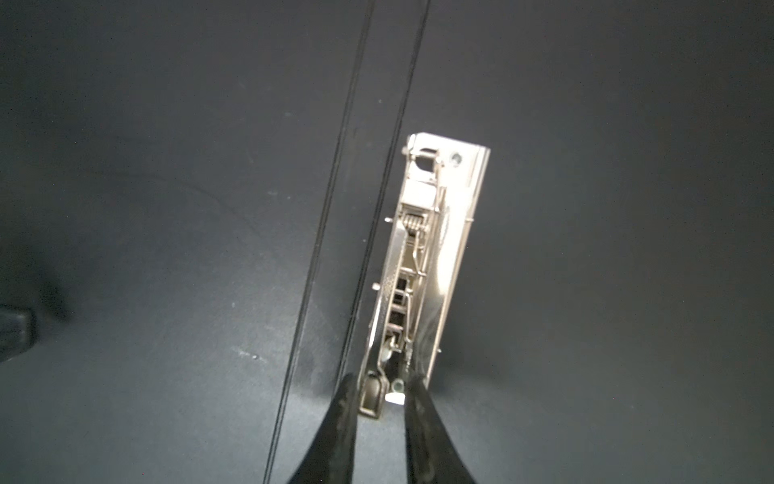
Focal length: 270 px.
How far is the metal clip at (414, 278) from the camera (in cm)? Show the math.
Real span ≈ 2.9 cm
Edges: (382, 270), (453, 288)
Span in pixels = √((453 − 382)² + (288 − 270)²) = 73 px
Distance = focal length × real span ÷ span in pixels = 270 × 2.9 ÷ 73 = 10.7 cm
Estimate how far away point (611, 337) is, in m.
0.115
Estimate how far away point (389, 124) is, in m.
0.109
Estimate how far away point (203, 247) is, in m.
0.113
